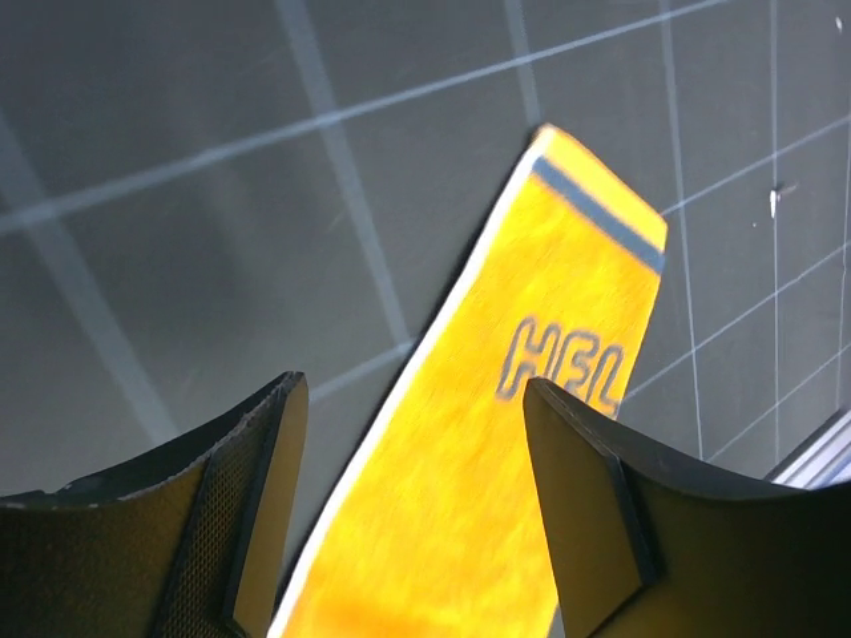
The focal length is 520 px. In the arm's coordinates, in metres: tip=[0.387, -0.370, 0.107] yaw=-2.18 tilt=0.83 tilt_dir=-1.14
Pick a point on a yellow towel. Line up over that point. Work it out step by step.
Yellow towel: at (427, 545)
Where the gripper would land: (314, 328)
Gap right in the image: about 0.060 m
Gap up in the image: about -0.128 m
Image right, in the arm's axes = (cos(yaw), sin(yaw)) = (cos(-2.18), sin(-2.18)) = (-0.572, -0.820)
Image up, in the arm's axes = (-sin(yaw), cos(yaw)) = (0.820, -0.572)
Move = gap right * image right + gap up * image up = 0.060 * (-0.572, -0.820) + (-0.128) * (0.820, -0.572) = (-0.139, 0.024) m
New position = tip + move = (0.387, -0.370) + (-0.139, 0.024) = (0.248, -0.346) m
Length of the move = sqrt((-0.139)^2 + 0.024^2) = 0.141 m
Lined up before the move (within 0.02 m)? 0.141 >= 0.02, so no
